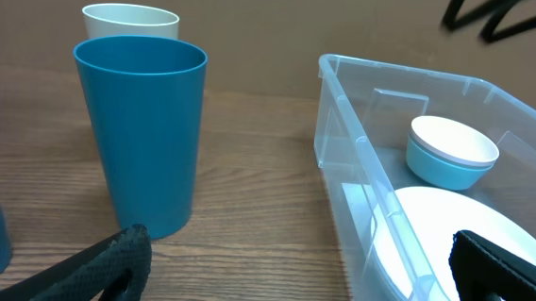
Operator: How far must the end effector travel sideways and vertically to aim directly at the blue cup at (126, 92)? In m, please. No need to be exact. Digits only. Positive means right and down.
Robot: (-0.11, -0.01)
Operator: how much left or right till im lined up with the white plate at (443, 212)
In m, please. No need to be exact. Digits only. Count right as positive.
Robot: +0.16
Operator: how much further forward from the gripper tips to the blue cup at (126, 92)
In m, please. No need to be exact. Digits only.
Robot: 0.12
Operator: Along the tool's pointing axis, how far past the tip is the white plate at (443, 212)? In m, please. No need to be exact. Digits only.
Robot: 0.20
